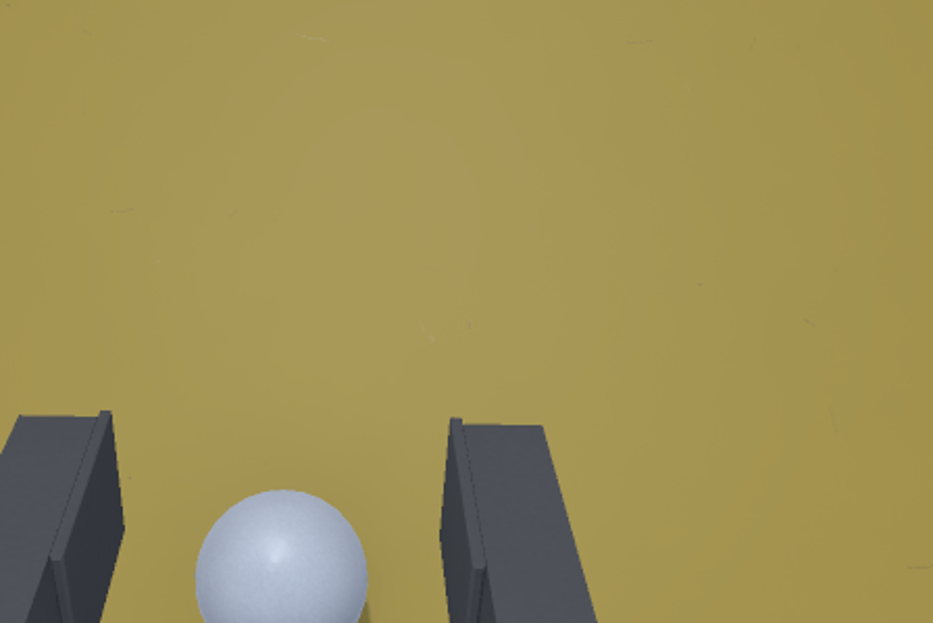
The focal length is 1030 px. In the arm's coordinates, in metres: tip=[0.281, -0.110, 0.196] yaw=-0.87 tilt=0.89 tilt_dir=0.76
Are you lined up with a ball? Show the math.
Ball: at (282, 580)
Where the gripper would land if lowered vertically: (337, 578)
Offset right in the image ~ -0.011 m
Offset up in the image ~ -0.001 m
Image right, in the arm's axes = (cos(yaw), sin(yaw)) = (cos(-0.87), sin(-0.87)) = (0.645, -0.764)
Image up, in the arm's axes = (-sin(yaw), cos(yaw)) = (0.764, 0.645)
Move = offset right * image right + offset up * image up = -0.011 * (0.645, -0.764) + (-0.001) * (0.764, 0.645) = (-0.008, 0.008) m
Target = tip + move = (0.281, -0.110) + (-0.008, 0.008) = (0.273, -0.102) m
Length of the move = sqrt((-0.008)**2 + 0.008**2) = 0.011 m
Lined up (within 0.02 m)? 0.011 < 0.02, so yes
